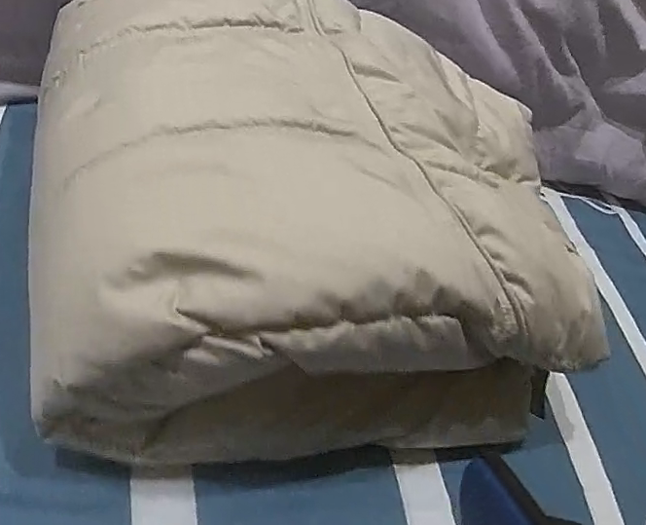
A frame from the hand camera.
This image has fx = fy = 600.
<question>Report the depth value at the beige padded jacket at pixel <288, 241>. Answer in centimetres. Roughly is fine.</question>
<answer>That's 20 centimetres.</answer>
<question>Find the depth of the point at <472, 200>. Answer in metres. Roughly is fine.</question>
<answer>It's about 0.26 metres away.</answer>
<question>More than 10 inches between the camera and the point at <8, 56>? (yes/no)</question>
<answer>yes</answer>
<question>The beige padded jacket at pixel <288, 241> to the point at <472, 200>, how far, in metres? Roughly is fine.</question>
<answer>0.10 metres or so.</answer>
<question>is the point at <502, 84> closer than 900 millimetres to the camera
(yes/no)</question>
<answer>yes</answer>
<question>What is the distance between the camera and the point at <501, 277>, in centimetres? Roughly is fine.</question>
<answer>The depth is 25 centimetres.</answer>
